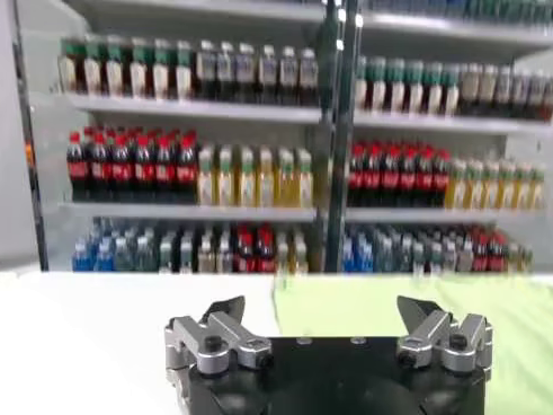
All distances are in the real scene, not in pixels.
Straight-line distance, the spot at pixel (35,285) to the spot at pixel (242,193): 0.82 m.
The distance between the camera and the spot at pixel (322,69) comes out to 1.30 m.
In this image, the depth of the spot at pixel (83,317) is roughly 0.52 m.
The camera sees the spot at pixel (375,212) at a depth of 1.38 m.
The spot at pixel (35,285) is at a depth of 0.60 m.
The camera is separated from the spot at pixel (386,329) by 0.52 m.
In the real scene, the spot at pixel (53,346) and the spot at pixel (322,69) are separated by 1.15 m, point to point.
Straight-line distance, the spot at pixel (83,317) to the spot at pixel (386,329): 0.42 m.
